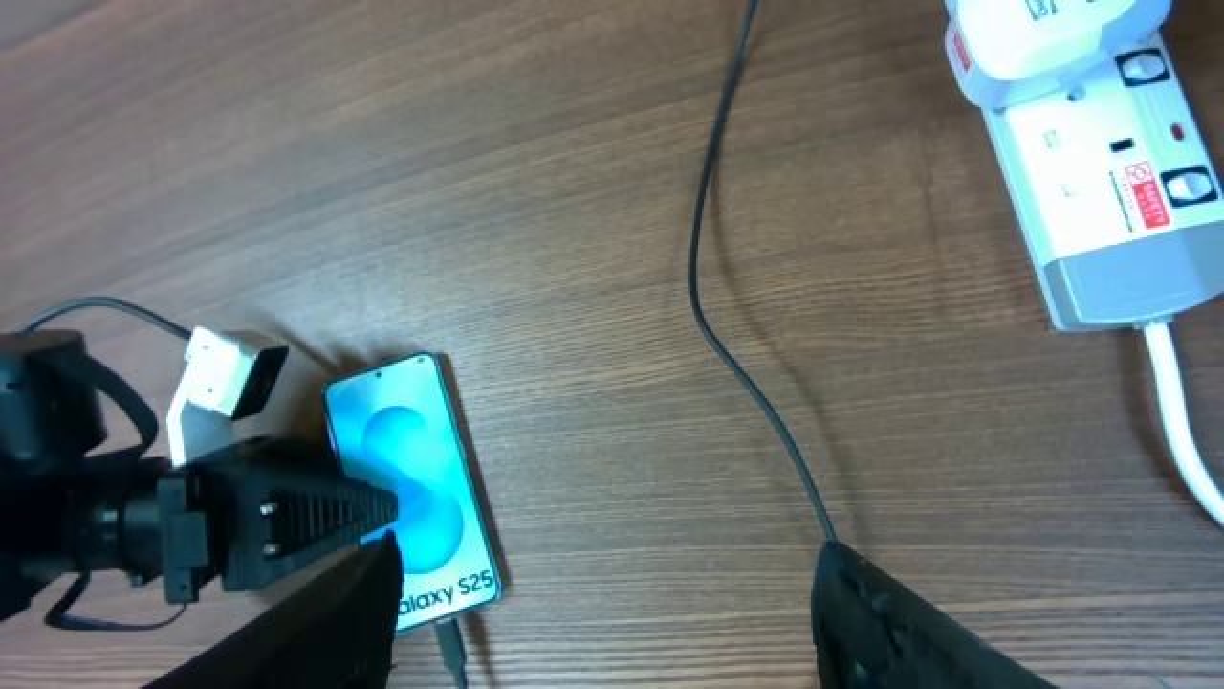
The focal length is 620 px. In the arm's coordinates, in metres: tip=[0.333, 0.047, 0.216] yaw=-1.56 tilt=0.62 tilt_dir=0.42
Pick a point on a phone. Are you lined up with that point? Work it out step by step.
Phone: at (393, 429)
Going straight down, the gripper lands at: (733, 471)
Gap right in the picture ≈ -0.189 m
Gap up in the picture ≈ 0.020 m
Picture right, in the arm's axes = (cos(yaw), sin(yaw)) = (cos(-1.56), sin(-1.56)) = (0.011, -1.000)
Picture up, in the arm's axes = (-sin(yaw), cos(yaw)) = (1.000, 0.011)
Move = gap right × picture right + gap up × picture up = -0.189 × (0.011, -1.000) + 0.020 × (1.000, 0.011) = (0.018, 0.189) m
Goal = tip + move = (0.333, 0.047) + (0.018, 0.189) = (0.351, 0.236) m
Length of the move = √(0.018² + 0.189²) = 0.190 m
Lined up (within 0.02 m)? 0.190 ≥ 0.02, so no
